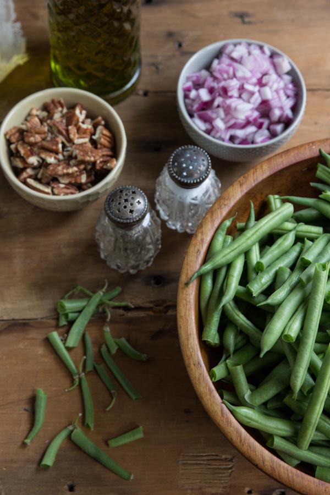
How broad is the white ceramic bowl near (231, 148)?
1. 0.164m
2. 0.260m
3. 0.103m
3. 0.103m
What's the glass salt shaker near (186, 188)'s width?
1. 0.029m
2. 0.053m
2. 0.053m
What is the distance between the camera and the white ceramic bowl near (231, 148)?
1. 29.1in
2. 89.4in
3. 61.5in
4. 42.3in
1. 29.1in
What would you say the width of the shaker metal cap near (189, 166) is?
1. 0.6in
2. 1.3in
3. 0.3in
2. 1.3in
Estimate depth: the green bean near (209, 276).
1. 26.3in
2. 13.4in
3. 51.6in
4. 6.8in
1. 26.3in
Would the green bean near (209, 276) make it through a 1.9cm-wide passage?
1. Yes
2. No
1. Yes
